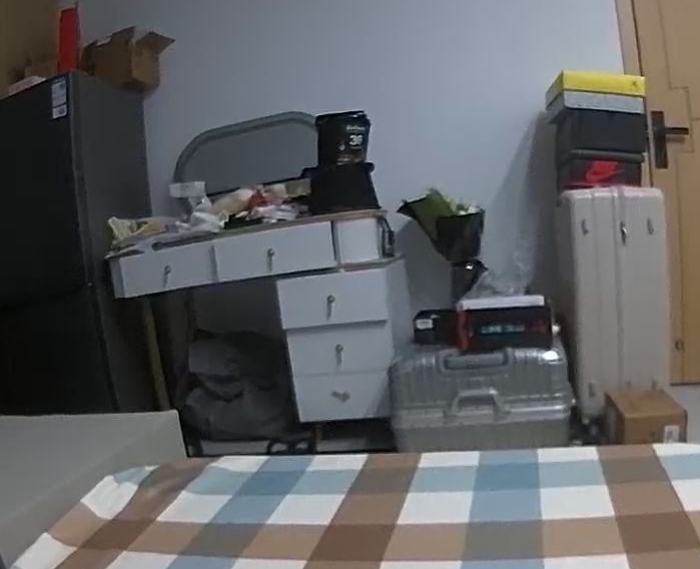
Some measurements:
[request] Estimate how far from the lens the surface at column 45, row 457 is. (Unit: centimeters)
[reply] around 68.7 cm
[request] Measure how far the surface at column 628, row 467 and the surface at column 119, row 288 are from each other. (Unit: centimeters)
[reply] around 185.5 cm
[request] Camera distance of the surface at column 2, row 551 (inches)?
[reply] around 19.4 in
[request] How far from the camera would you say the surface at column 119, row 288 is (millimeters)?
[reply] around 2046 mm
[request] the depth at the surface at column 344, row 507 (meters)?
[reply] around 0.557 m
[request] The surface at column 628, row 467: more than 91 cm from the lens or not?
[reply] nope
